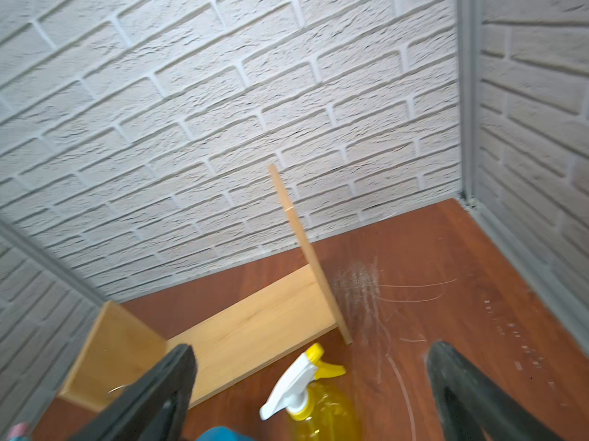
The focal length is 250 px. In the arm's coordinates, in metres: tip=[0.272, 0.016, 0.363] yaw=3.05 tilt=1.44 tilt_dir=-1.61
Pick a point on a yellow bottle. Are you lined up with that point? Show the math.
Yellow bottle: pixel (322, 412)
Going straight down, the gripper lands: below the picture
Gap right in the picture ≈ -0.097 m
Gap up in the picture ≈ 0.078 m
Picture right, in the arm's axes = (cos(yaw), sin(yaw)) = (cos(3.05), sin(3.05)) = (-0.996, 0.091)
Picture up, in the arm's axes = (-sin(yaw), cos(yaw)) = (-0.091, -0.996)
Move = gap right · picture right + gap up · picture up = -0.097 · (-0.996, 0.091) + 0.078 · (-0.091, -0.996) = (0.090, -0.087) m
Goal = tip + move = (0.272, 0.016) + (0.090, -0.087) = (0.362, -0.071) m
Distance to move = √(0.090² + (-0.087)²) = 0.125 m
Lined up (within 0.02 m)? 0.125 ≥ 0.02, so no
